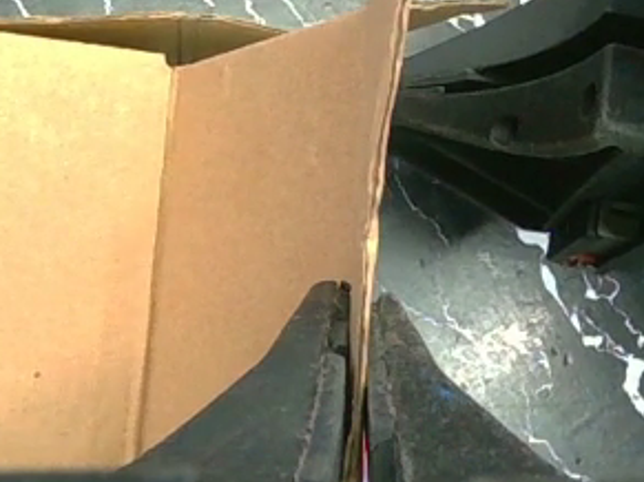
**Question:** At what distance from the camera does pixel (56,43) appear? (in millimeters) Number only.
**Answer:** 225

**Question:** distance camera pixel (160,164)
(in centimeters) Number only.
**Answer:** 22

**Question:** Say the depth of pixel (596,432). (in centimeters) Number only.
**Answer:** 35

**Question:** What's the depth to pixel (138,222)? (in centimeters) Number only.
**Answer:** 22

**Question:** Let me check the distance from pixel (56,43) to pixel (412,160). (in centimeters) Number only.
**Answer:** 11

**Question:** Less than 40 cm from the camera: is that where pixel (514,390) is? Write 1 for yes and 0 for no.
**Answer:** 1

